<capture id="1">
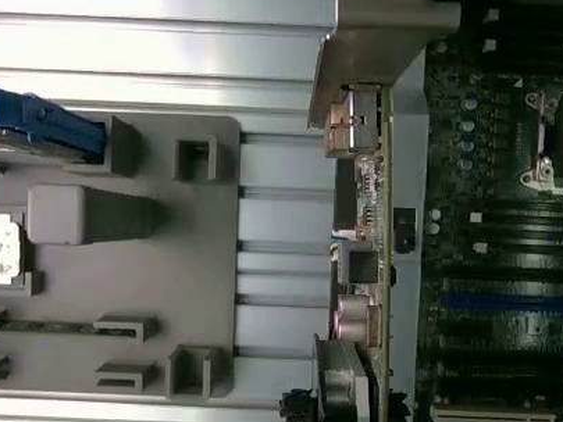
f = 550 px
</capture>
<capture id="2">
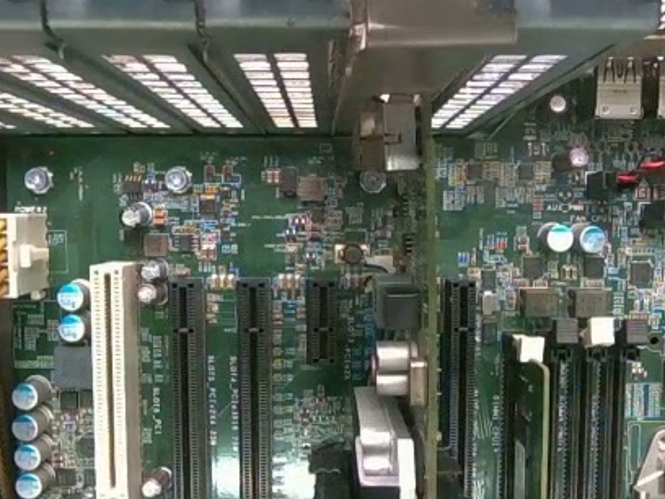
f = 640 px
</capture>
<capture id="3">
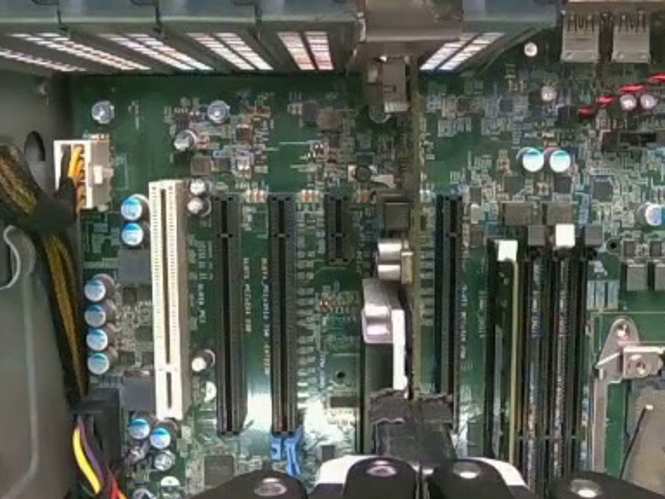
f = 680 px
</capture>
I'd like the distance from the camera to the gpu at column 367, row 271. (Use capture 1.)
Approx. 143 mm
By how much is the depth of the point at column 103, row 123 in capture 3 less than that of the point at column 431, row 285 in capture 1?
131 mm
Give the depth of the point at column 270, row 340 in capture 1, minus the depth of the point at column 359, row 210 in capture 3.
156 mm
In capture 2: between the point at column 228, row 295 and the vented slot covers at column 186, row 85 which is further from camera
The point at column 228, row 295
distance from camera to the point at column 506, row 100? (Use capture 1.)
Approx. 376 mm
